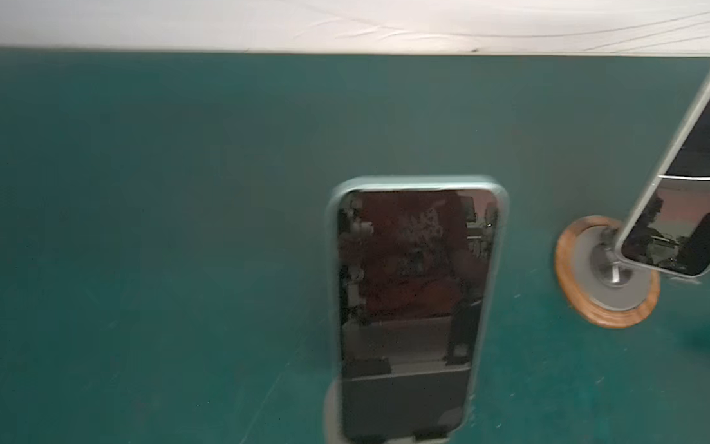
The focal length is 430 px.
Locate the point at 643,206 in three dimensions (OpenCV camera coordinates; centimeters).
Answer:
(18.7, -1.0, 25.7)

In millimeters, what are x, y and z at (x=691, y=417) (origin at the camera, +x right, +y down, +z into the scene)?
(263, 143, 294)

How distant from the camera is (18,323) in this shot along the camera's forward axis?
0.324 metres

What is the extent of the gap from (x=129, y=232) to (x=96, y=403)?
0.373ft

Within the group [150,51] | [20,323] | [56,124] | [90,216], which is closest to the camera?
[20,323]

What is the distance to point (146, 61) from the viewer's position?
0.420m

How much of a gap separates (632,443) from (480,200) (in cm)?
25.4

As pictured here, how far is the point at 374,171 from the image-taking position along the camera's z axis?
1.246ft

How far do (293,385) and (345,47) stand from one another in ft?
0.999

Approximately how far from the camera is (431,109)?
16.16 inches

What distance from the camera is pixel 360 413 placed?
223mm

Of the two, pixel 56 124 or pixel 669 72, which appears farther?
pixel 669 72

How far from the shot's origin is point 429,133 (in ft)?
1.308

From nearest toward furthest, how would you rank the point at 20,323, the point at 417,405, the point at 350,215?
the point at 350,215 → the point at 417,405 → the point at 20,323

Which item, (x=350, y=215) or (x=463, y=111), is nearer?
(x=350, y=215)

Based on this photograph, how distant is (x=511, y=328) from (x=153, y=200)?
0.962 feet

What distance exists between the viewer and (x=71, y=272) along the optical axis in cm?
34.0

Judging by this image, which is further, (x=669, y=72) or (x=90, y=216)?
(x=669, y=72)

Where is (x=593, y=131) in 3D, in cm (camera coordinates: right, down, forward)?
(23.9, -8.4, 40.7)

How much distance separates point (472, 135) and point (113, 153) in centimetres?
29.9

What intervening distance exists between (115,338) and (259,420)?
0.367ft

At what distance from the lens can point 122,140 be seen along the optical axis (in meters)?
0.386

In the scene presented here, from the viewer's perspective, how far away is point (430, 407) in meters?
0.225
